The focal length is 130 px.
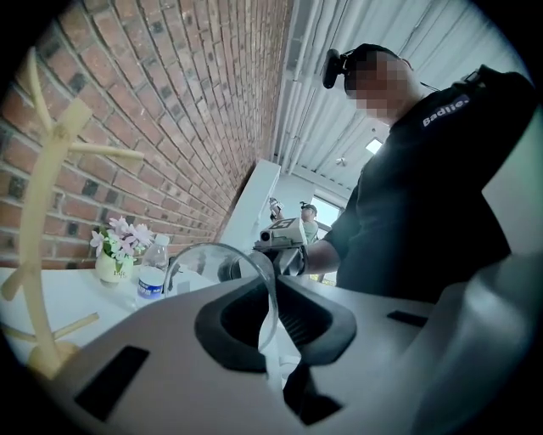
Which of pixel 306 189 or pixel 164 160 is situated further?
pixel 306 189

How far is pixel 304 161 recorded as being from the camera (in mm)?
2669

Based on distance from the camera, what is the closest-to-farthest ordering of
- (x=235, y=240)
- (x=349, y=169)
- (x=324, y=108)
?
1. (x=235, y=240)
2. (x=324, y=108)
3. (x=349, y=169)

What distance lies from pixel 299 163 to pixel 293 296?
304.7 centimetres

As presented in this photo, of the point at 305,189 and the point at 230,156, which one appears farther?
the point at 305,189

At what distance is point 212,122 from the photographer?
524 mm

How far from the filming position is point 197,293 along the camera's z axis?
69 mm

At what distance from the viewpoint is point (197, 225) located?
0.820 meters

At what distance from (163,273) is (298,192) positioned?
9.027ft

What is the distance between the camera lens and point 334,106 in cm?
129.4

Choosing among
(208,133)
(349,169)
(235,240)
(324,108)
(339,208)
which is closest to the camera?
(208,133)

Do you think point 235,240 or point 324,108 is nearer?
point 235,240

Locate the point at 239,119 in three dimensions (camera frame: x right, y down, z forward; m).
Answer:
(-0.209, -0.647, 0.735)

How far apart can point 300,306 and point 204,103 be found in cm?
70.0

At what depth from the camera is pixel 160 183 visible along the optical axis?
407 mm

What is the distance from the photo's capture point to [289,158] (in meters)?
2.268

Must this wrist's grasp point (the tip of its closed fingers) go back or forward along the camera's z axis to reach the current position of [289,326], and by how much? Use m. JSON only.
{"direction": "back", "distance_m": 0.026}

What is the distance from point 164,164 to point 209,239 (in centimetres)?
87.7

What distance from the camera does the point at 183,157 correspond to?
46.8 centimetres

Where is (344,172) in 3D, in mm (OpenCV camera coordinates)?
(1572, -919, 2429)

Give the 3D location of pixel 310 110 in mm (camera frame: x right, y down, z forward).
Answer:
(449, -1203, 1189)

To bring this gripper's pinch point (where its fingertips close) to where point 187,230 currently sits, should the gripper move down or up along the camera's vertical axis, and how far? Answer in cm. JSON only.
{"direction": "down", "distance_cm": 4.3}

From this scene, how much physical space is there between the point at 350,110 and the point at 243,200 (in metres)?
1.823

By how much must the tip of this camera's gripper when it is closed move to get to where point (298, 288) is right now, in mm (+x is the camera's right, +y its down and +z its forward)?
(11, -3, -29)

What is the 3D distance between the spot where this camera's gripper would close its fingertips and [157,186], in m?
0.554

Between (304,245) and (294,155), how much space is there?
213.6 cm

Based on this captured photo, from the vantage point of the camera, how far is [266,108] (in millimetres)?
1036
